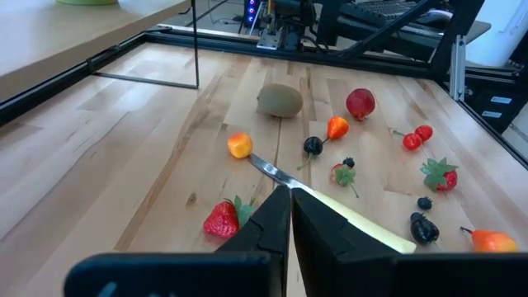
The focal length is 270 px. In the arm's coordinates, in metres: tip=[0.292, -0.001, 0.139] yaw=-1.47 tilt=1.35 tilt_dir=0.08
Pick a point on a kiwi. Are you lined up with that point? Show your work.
Kiwi: at (279, 98)
Going straight down, the gripper lands: below the image
Offset right in the image ≈ 0.016 m
Offset up in the image ≈ 0.307 m
Image right, in the arm's axes = (cos(yaw), sin(yaw)) = (cos(-1.47), sin(-1.47)) = (0.101, -0.995)
Image up, in the arm's axes = (-sin(yaw), cos(yaw)) = (0.995, 0.101)
Move = offset right × image right + offset up × image up = 0.016 × (0.101, -0.995) + 0.307 × (0.995, 0.101) = (0.307, 0.015) m
Goal = tip + move = (0.292, -0.001) + (0.307, 0.015) = (0.599, 0.014) m
Distance to move = √(0.307² + 0.015²) = 0.307 m
Lined up (within 0.02 m)? 0.307 ≥ 0.02, so no
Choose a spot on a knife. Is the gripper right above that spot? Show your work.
Knife: at (275, 172)
Going straight down, the gripper lands: below the image
Offset right in the image ≈ 0.014 m
Offset up in the image ≈ 0.175 m
Image right, in the arm's axes = (cos(yaw), sin(yaw)) = (cos(-1.47), sin(-1.47)) = (0.101, -0.995)
Image up, in the arm's axes = (-sin(yaw), cos(yaw)) = (0.995, 0.101)
Move = offset right × image right + offset up × image up = 0.014 × (0.101, -0.995) + 0.175 × (0.995, 0.101) = (0.176, 0.004) m
Goal = tip + move = (0.292, -0.001) + (0.176, 0.004) = (0.468, 0.003) m
Distance to move = √(0.176² + 0.004²) = 0.176 m
Lined up (within 0.02 m)? 0.176 ≥ 0.02, so no
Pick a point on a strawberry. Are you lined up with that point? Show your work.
Strawberry: at (440, 180)
Going straight down, the gripper lands: below the image
Offset right in the image ≈ 0.212 m
Offset up in the image ≈ 0.170 m
Image right, in the arm's axes = (cos(yaw), sin(yaw)) = (cos(-1.47), sin(-1.47)) = (0.101, -0.995)
Image up, in the arm's axes = (-sin(yaw), cos(yaw)) = (0.995, 0.101)
Move = offset right × image right + offset up × image up = 0.212 × (0.101, -0.995) + 0.170 × (0.995, 0.101) = (0.191, -0.194) m
Goal = tip + move = (0.292, -0.001) + (0.191, -0.194) = (0.483, -0.195) m
Distance to move = √(0.191² + (-0.194)²) = 0.272 m
Lined up (within 0.02 m)? 0.272 ≥ 0.02, so no
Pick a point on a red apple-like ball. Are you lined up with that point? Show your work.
Red apple-like ball: at (360, 99)
Going straight down, the gripper lands: below the image
Offset right in the image ≈ 0.150 m
Offset up in the image ≈ 0.334 m
Image right, in the arm's axes = (cos(yaw), sin(yaw)) = (cos(-1.47), sin(-1.47)) = (0.101, -0.995)
Image up, in the arm's axes = (-sin(yaw), cos(yaw)) = (0.995, 0.101)
Move = offset right × image right + offset up × image up = 0.150 × (0.101, -0.995) + 0.334 × (0.995, 0.101) = (0.347, -0.116) m
Goal = tip + move = (0.292, -0.001) + (0.347, -0.116) = (0.639, -0.117) m
Distance to move = √(0.347² + (-0.116)²) = 0.366 m
Lined up (within 0.02 m)? 0.366 ≥ 0.02, so no
